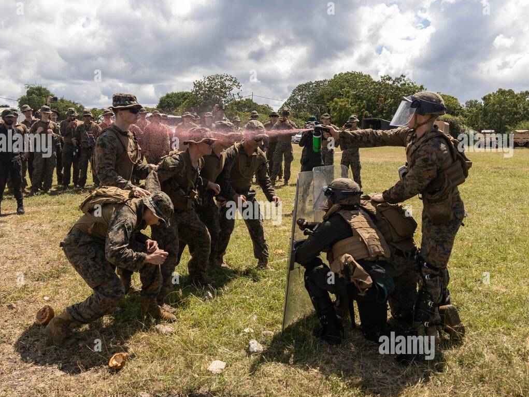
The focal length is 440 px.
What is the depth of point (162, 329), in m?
4.67
